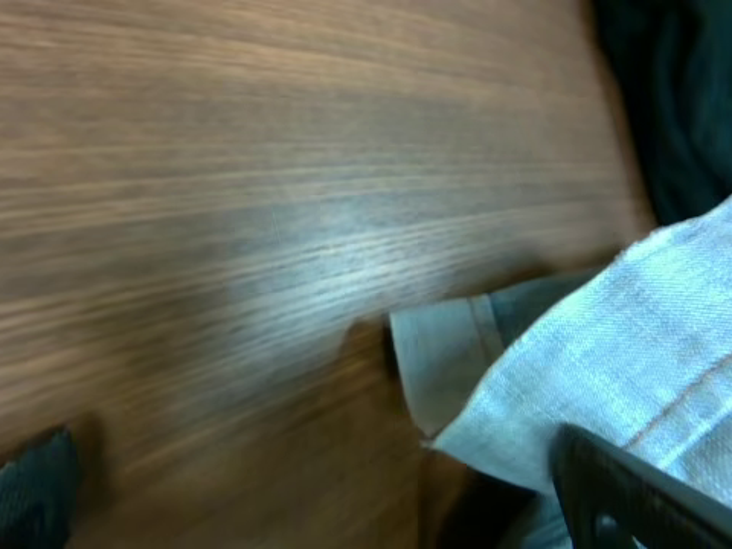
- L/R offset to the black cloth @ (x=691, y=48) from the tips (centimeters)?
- 23.5 cm to the right
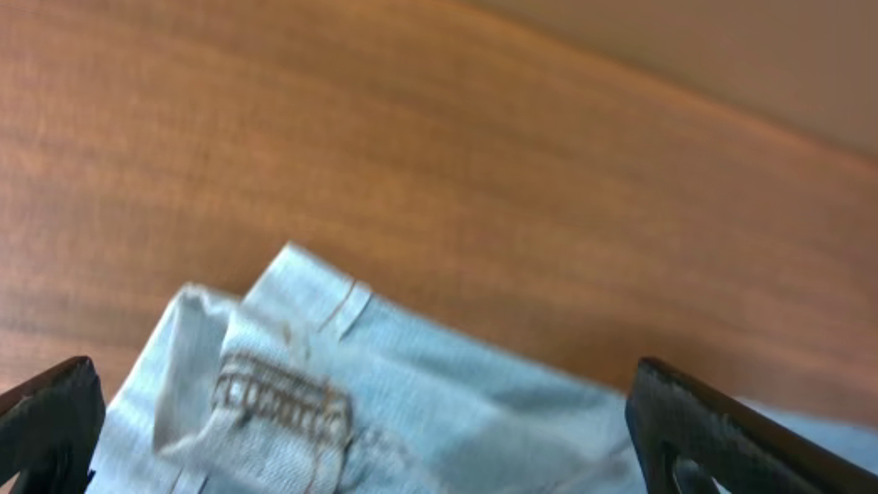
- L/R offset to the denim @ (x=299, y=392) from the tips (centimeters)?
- 2.1 cm to the left
